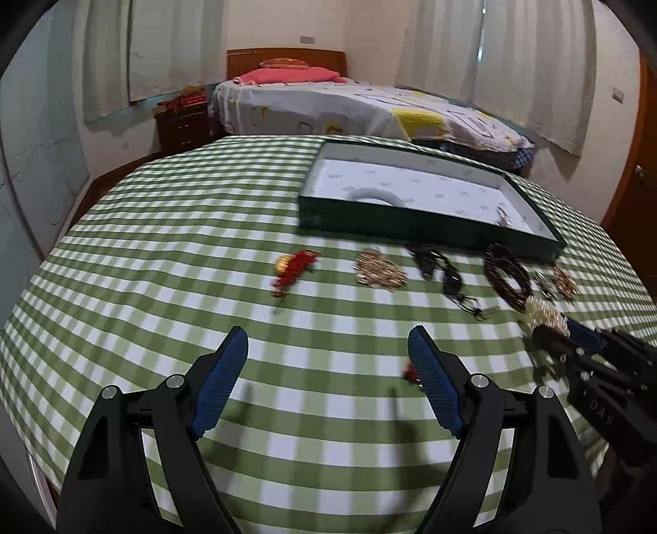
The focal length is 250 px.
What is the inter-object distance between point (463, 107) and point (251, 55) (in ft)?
6.429

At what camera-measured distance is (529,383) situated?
5.10 inches

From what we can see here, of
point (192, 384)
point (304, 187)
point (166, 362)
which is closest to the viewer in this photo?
point (192, 384)

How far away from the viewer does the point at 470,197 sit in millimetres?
338

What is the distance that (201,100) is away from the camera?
5.131 feet

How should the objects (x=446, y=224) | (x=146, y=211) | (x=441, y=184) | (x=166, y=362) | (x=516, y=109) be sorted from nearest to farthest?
(x=166, y=362)
(x=446, y=224)
(x=146, y=211)
(x=441, y=184)
(x=516, y=109)

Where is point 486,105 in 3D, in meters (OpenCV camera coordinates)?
(1.156, -1.171, 1.310)

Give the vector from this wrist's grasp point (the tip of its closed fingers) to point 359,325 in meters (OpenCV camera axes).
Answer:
(0.021, 0.007, 0.041)

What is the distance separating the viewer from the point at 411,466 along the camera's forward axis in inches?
3.92

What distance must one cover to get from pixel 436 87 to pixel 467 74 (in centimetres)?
32.6

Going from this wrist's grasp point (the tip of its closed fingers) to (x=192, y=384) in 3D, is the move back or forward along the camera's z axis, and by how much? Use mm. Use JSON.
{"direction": "back", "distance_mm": 61}

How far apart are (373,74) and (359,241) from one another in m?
2.747

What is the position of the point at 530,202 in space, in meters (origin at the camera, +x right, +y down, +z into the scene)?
(0.313, -0.096, 0.291)

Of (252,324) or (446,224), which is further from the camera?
(446,224)

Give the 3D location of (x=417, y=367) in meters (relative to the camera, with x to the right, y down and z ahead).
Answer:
(0.039, 0.045, 0.100)

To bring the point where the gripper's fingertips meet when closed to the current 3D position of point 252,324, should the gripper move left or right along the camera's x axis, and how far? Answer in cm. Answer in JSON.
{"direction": "left", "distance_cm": 5.3}

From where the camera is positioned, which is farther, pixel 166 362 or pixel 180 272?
pixel 180 272

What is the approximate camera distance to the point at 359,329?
16.8 centimetres

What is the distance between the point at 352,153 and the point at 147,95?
7.365 ft

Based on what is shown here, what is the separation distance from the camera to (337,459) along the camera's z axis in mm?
105

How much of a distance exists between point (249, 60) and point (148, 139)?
3.944 ft

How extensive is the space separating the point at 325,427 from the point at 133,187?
457 millimetres

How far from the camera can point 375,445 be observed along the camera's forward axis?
0.111 m

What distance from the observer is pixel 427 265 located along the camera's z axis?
208 mm

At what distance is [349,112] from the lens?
0.664 metres

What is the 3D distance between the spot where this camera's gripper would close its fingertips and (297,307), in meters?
0.054
